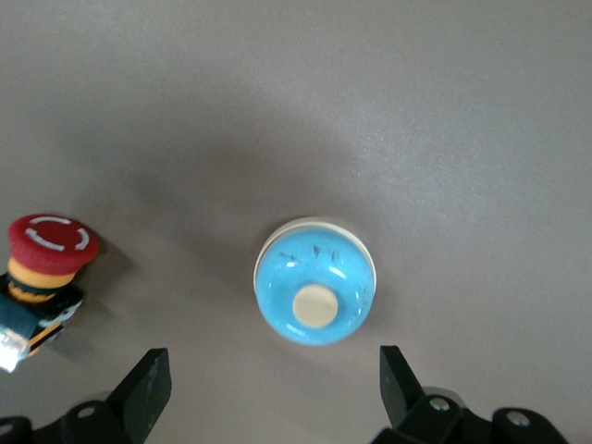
Input: Can you tell if the red push button at (48,259) is more than 8 centimeters away from the camera?
Output: Yes.
Input: From this vantage point, how far off is the spot at pixel (16,23) in cm? Leave out the unit.
Output: 17.3
Input: How much is the distance from the red push button at (48,259) to the spot at pixel (223,69) in cm? Leave out the unit.
Output: 12.1
Input: Where along the depth axis is the spot at pixel (223,69), counting from the camera in cm? Leave out the unit.
Output: 17.4
Input: What's the distance to the spot at pixel (574,43) from the camera position in cm? Leave out the unit.
Output: 16.6
Input: distance the spot at pixel (81,59) and the spot at pixel (574,43)
In cm, please. Leave out the unit.
Output: 23.6
